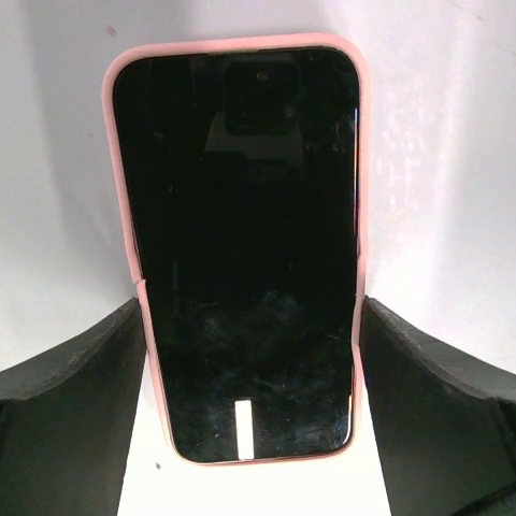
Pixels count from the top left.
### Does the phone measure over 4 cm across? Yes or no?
yes

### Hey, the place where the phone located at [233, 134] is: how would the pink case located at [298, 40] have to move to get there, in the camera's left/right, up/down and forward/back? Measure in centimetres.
left 1.8 cm, then down 2.7 cm, then forward 0.1 cm

